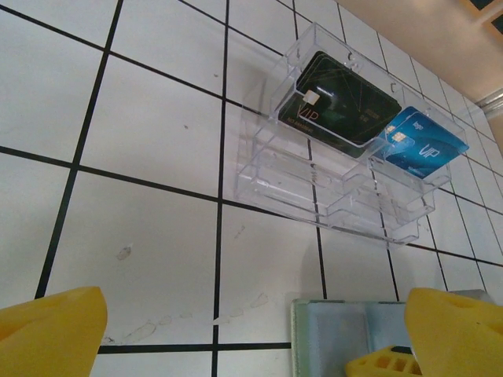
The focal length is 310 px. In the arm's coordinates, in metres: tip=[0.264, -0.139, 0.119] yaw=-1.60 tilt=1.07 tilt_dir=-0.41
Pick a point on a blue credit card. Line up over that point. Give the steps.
Blue credit card: pixel (421, 147)
Spot straight below the gripper: (144, 326)
Gap right in the picture ≈ 0.205 m
Gap up in the picture ≈ 0.154 m
Picture right, in the arm's axes = (cos(yaw), sin(yaw)) = (cos(-1.60), sin(-1.60)) = (-0.029, -1.000)
Picture up, in the arm's axes = (-sin(yaw), cos(yaw)) = (1.000, -0.029)
Move = gap right × picture right + gap up × picture up = 0.205 × (-0.029, -1.000) + 0.154 × (1.000, -0.029) = (0.148, -0.209) m
New position = tip + move = (0.264, -0.139) + (0.148, -0.209) = (0.412, -0.348) m
Length of the move = √(0.148² + (-0.209)²) = 0.256 m
Lined up before the move (within 0.02 m)? 0.256 ≥ 0.02, so no
